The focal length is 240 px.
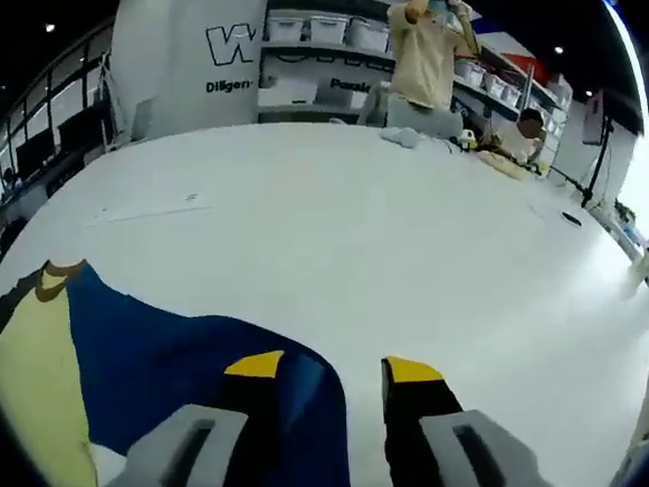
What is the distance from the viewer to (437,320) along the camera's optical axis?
0.602 feet

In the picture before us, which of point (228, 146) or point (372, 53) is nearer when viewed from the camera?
point (228, 146)

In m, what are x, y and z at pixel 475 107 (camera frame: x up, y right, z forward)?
(1.737, 1.895, 2.165)

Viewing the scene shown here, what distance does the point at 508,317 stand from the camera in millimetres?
183

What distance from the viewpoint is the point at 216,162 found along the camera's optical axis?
439 millimetres

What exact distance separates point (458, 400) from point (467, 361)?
0.122 feet

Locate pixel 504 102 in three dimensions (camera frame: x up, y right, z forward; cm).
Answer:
(170.8, 212.8, 180.4)

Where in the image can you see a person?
(432, 48)

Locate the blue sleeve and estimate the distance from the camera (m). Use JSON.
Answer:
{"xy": [170, 350], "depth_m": 0.137}

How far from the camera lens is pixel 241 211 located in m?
0.293

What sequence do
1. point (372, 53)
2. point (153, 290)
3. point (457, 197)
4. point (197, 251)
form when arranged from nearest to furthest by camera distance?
point (153, 290)
point (197, 251)
point (457, 197)
point (372, 53)

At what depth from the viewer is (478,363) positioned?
0.147m

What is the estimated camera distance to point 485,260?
25.4cm

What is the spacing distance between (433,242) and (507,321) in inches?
5.25

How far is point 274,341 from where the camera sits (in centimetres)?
15.4

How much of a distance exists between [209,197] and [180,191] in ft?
0.229

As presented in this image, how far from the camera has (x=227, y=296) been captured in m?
0.188

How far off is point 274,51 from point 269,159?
2.144m

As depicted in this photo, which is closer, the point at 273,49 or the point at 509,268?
the point at 509,268
